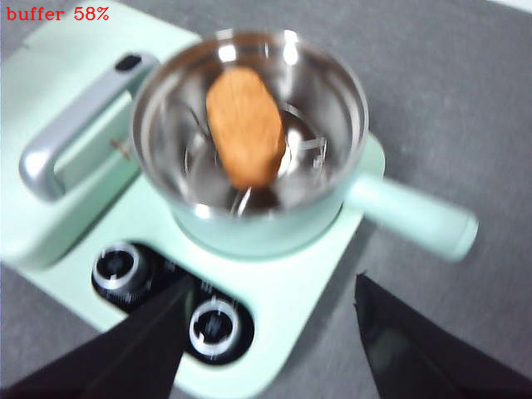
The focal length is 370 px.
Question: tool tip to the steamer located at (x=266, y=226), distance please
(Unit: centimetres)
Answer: Around 10.4 cm to the steamer located at (x=266, y=226).

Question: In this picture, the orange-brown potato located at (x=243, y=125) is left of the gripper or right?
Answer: From what I can see, left.

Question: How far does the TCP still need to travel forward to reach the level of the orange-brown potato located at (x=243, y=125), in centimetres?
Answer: 14.4 cm forward.

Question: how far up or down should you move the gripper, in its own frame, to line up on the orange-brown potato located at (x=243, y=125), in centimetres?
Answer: You need 2.8 cm up.

